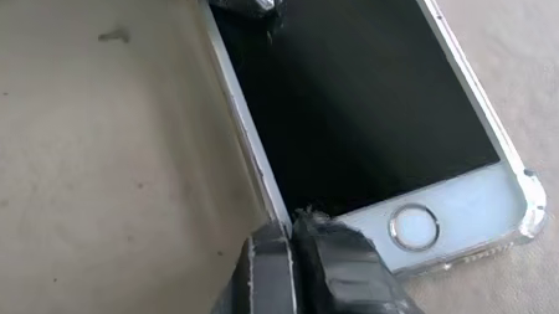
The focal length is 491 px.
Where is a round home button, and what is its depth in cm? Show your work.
Position in the image: (415, 229)
Edges: (394, 240), (433, 215)
Span in pixels = sqrt((433 - 394)^2 + (240 - 215)^2) = 46 px
Actual span: about 1.0 cm
Distance from the camera = focal length * actual span / span in pixels = 491 * 1.0 / 46 = 10.7 cm
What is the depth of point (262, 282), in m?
0.069
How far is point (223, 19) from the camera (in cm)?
12.2
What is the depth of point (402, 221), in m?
0.104
